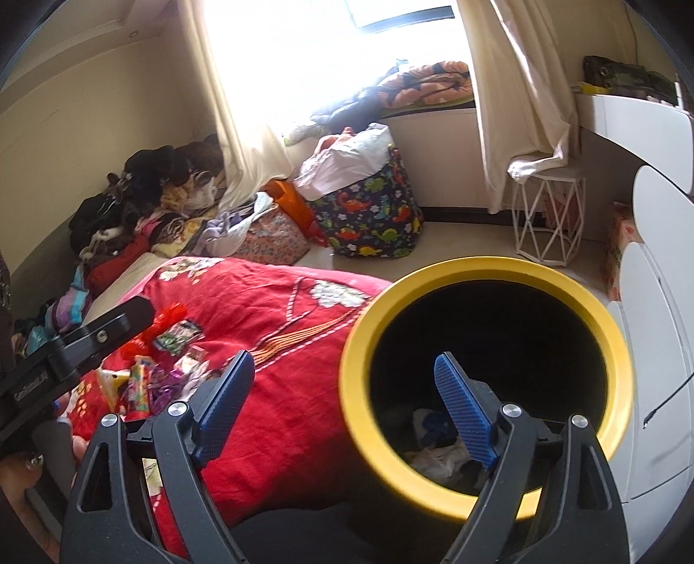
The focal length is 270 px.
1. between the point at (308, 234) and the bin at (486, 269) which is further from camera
point at (308, 234)
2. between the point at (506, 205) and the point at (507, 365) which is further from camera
point at (506, 205)
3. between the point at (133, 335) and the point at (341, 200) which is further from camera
point at (341, 200)
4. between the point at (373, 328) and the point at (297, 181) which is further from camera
point at (297, 181)
